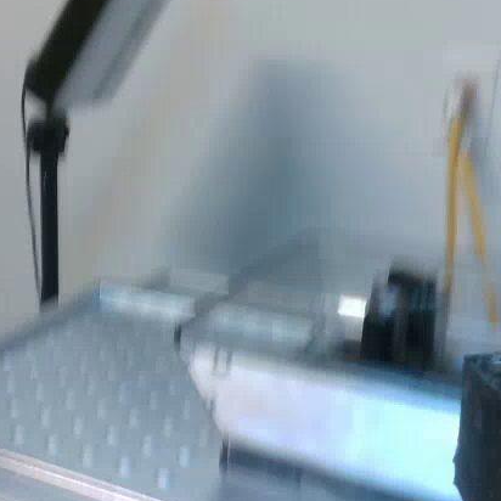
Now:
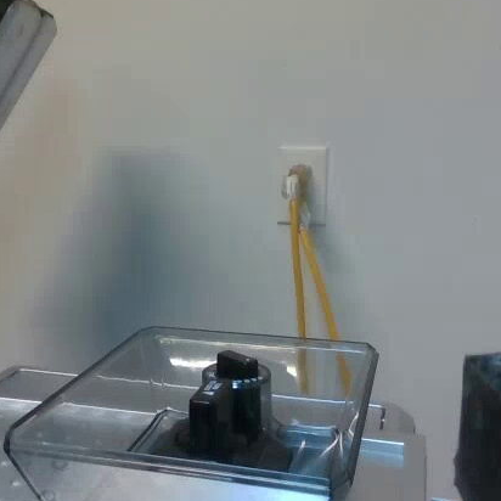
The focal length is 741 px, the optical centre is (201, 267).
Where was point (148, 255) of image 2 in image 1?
[292, 169]
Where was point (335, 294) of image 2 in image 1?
[492, 221]
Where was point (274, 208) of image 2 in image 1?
[433, 124]
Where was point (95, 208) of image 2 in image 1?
[240, 117]
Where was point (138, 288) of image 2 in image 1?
[278, 202]
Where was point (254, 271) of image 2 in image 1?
[404, 191]
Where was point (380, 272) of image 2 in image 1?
out of view
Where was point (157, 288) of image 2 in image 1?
[298, 203]
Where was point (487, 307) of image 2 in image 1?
out of view
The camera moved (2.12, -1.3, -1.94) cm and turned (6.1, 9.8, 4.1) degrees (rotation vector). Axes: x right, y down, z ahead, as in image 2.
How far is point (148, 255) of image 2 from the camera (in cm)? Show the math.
In image 1: (292, 169)
Lens distortion: small
Corrected for the turn = (292, 169) rotated by (-6.1, -9.8, -4.1) degrees = (160, 247)
Parallax in x = 160 - 148 = 12 px
Pixels from centre = 160 - 201 = -41 px
Depth = (focal length * move right - pixels from centre * move ahead) / parallax = (741 * 2.12 - (-41) * (-1.94)) / 12 = (1570.92 - 79.54) / 12 = 1491.38 / 12 = 124.3 cm
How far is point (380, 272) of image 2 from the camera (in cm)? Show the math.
In image 1: out of view, so can't triangulate
Depth ≈ 114.3 cm
